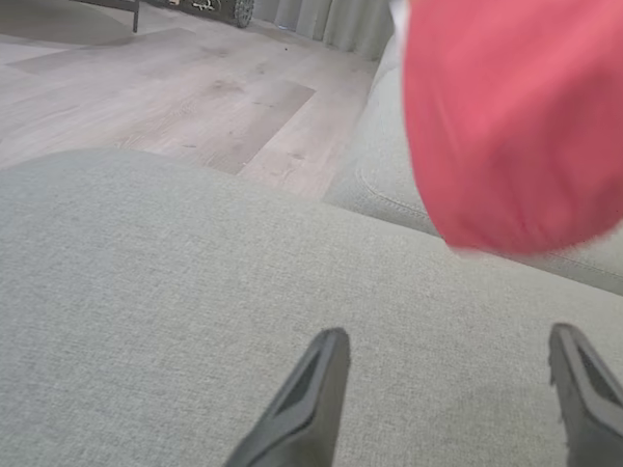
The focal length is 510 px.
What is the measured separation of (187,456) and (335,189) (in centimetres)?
53.6

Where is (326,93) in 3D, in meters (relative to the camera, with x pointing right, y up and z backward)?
(0.080, 0.630, -2.456)

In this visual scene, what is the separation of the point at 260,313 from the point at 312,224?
14.2 centimetres

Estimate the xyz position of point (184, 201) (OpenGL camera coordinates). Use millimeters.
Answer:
(-92, 22, -424)

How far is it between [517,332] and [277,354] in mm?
171

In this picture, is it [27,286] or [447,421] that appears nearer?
[447,421]

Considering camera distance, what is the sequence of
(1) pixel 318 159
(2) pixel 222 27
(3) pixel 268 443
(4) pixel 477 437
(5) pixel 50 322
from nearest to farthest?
(3) pixel 268 443, (4) pixel 477 437, (5) pixel 50 322, (1) pixel 318 159, (2) pixel 222 27

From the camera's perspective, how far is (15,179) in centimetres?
42.6

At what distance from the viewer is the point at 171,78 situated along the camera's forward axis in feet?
6.616

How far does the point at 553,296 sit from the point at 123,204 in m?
0.343

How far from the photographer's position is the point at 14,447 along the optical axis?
0.213m

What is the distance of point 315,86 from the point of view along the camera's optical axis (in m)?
2.539

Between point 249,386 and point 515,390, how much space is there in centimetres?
15.2

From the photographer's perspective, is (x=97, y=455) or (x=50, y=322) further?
(x=50, y=322)

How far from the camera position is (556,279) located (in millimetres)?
449

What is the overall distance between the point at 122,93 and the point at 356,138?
1067 millimetres

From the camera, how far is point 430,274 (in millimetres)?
392

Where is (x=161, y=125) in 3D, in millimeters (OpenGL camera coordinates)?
(-396, 292, -1587)

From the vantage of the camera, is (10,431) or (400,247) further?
(400,247)

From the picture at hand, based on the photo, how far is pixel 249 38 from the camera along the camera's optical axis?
10.076 ft

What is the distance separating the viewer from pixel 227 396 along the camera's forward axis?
248 mm

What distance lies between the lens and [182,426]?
0.755 ft

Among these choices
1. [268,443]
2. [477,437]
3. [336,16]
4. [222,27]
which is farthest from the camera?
[336,16]
